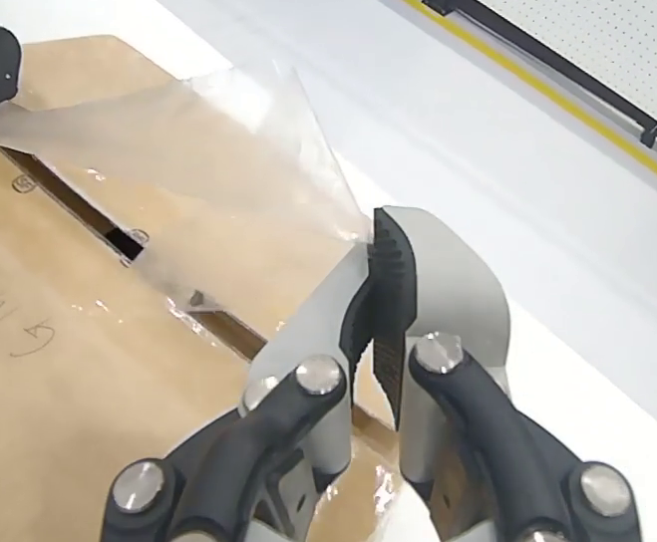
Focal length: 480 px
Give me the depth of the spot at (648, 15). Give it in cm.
~173.2 centimeters
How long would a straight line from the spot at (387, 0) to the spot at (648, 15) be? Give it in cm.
~112.5 centimeters
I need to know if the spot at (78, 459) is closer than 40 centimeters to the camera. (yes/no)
yes
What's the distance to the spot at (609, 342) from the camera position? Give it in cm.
~131.9 centimeters
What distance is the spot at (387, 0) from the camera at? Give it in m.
~2.022 meters
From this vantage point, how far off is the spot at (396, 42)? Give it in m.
~1.856 meters
